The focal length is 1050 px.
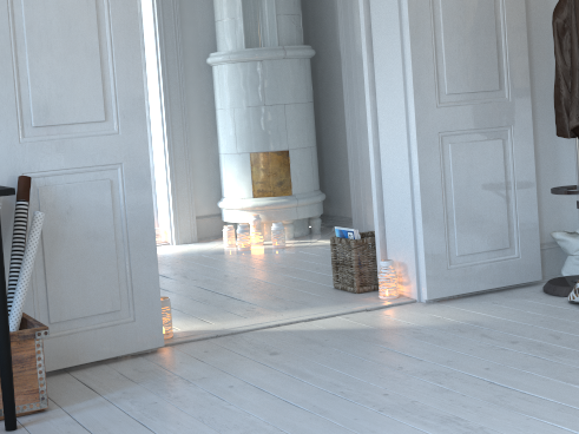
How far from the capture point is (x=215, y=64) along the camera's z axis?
7290mm

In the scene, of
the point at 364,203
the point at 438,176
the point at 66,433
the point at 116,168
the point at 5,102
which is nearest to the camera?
the point at 66,433

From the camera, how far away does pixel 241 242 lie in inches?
273

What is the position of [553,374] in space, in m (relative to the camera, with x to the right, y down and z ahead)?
(0.86, 0.51, 3.53)

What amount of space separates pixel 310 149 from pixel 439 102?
8.72 ft

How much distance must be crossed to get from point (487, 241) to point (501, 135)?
50 centimetres

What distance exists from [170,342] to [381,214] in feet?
4.31

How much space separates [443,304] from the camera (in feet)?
15.7

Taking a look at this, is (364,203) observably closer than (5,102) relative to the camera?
No

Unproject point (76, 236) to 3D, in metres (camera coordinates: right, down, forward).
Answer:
(-0.81, 0.07, 3.94)

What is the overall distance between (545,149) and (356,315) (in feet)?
4.33

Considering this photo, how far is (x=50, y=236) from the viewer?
3874mm

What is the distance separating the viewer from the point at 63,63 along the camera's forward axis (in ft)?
12.7

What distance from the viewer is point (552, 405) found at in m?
3.21

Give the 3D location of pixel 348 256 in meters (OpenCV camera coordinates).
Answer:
(0.29, 0.19, 5.21)

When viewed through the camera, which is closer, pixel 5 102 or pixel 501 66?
pixel 5 102

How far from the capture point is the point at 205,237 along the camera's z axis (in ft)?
25.1

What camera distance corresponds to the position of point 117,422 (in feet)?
10.8

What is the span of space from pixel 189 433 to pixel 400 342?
4.03ft

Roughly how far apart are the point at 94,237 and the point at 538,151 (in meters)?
2.31

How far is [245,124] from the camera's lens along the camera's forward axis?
719 cm

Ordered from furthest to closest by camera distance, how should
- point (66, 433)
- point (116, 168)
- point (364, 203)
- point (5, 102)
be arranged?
point (364, 203) → point (116, 168) → point (5, 102) → point (66, 433)
